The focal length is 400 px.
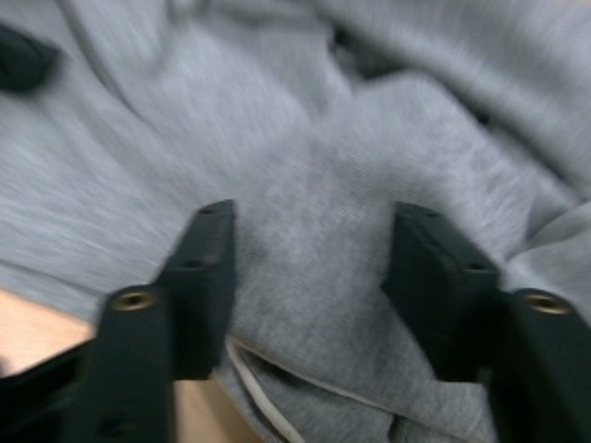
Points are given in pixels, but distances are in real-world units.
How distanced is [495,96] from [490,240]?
0.07 meters

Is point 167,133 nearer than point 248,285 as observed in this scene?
No

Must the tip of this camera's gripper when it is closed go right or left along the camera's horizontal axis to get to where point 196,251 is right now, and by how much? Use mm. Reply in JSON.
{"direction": "left", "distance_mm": 24}

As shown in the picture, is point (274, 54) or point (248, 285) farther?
point (274, 54)

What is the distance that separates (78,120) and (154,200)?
0.144ft

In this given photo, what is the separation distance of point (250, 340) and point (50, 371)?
47 millimetres

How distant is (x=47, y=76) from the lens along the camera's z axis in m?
0.14

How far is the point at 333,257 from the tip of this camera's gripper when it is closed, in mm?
7

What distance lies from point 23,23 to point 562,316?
0.685 ft

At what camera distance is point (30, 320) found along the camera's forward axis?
0.12 meters

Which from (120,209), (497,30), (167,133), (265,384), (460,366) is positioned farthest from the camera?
(497,30)

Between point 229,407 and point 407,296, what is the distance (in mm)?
51

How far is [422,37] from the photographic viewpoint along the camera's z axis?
17.2cm

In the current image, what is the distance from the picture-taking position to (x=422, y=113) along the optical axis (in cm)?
15.3

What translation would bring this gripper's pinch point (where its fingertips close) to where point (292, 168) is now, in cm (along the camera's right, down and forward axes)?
(-0.6, -2.4, 2.3)

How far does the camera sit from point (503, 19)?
6.55 inches

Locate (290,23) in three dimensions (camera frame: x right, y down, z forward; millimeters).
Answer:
(-2, -88, 178)

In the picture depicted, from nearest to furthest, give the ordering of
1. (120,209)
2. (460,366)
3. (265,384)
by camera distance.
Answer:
(460,366) → (265,384) → (120,209)

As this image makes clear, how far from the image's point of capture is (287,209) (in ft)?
0.40

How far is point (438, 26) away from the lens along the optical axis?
17.2 centimetres

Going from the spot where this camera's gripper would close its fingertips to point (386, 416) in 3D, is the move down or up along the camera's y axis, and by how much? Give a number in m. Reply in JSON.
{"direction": "down", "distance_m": 0.041}

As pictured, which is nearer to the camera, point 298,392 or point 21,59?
point 298,392

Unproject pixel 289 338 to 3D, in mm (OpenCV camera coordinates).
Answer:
(-2, 29, 99)

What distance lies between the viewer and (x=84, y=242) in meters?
0.11

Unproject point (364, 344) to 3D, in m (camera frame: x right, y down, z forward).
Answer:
(0.017, 0.031, 0.102)

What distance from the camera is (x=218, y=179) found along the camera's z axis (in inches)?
5.30
